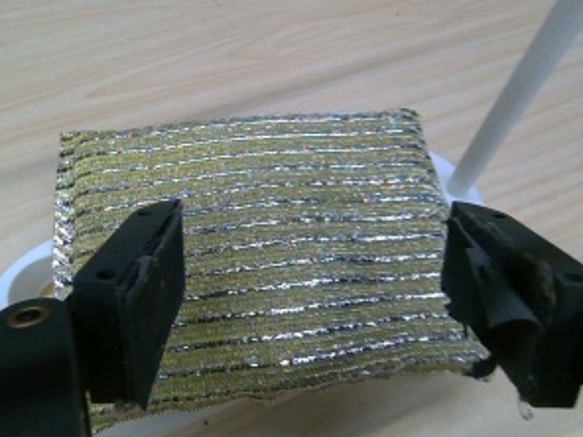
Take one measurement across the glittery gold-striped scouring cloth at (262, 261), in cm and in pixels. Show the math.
Actual size ≈ 8.3 cm
Opposite edges: (251, 119), (274, 394)
Size in pixels = sqrt((274 - 251)^2 + (394 - 119)^2) = 276 px
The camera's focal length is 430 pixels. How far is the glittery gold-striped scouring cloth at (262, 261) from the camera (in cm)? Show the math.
Distance from the camera = focal length * actual size / size in pixels = 430 * 8.3 / 276 = 12.9 cm
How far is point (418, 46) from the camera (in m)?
0.224
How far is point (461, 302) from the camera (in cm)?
8.7
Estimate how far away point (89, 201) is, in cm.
12.7
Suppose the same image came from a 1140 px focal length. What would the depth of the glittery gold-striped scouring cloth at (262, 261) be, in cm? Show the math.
Distance from the camera = focal length * actual size / size in pixels = 1140 * 8.3 / 276 = 34.3 cm
